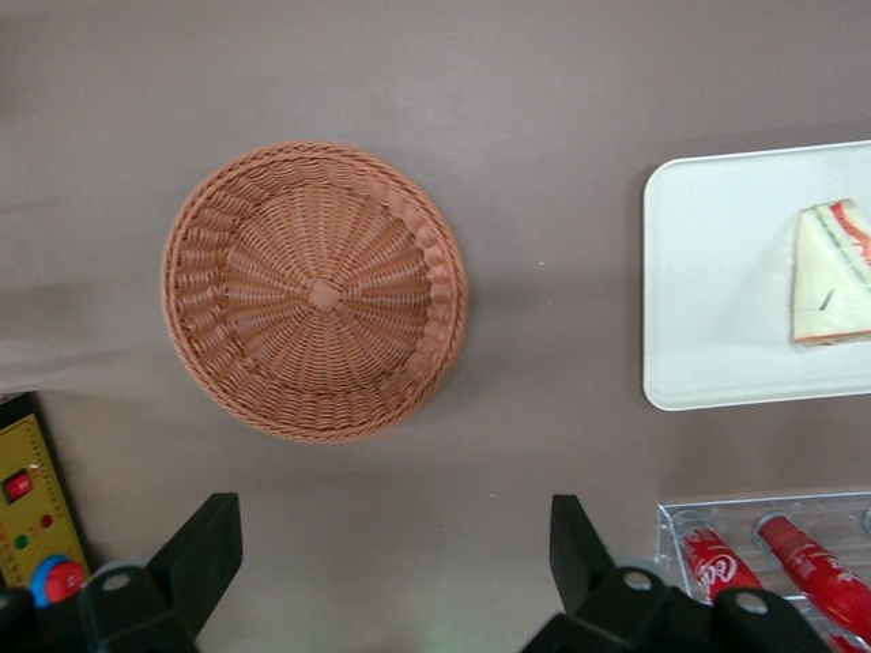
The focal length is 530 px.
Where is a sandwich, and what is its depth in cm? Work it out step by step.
Location: (832, 271)
Edges: (831, 203), (831, 343)
Apparent size = 343 − 203 = 140 px
Real size ≈ 14.1 cm
Depth = focal length × real size / apparent size = 530 × 14.1 / 140 = 53.4 cm
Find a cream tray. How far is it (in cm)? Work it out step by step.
Location: (708, 271)
Edges: (757, 153), (757, 402)
Apparent size = 402 − 153 = 249 px
Real size ≈ 26.5 cm
Depth = focal length × real size / apparent size = 530 × 26.5 / 249 = 56.4 cm
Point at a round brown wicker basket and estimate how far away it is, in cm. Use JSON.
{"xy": [317, 289], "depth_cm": 54.0}
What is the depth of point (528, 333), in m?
0.569
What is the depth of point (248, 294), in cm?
54.7
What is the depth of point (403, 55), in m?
0.500
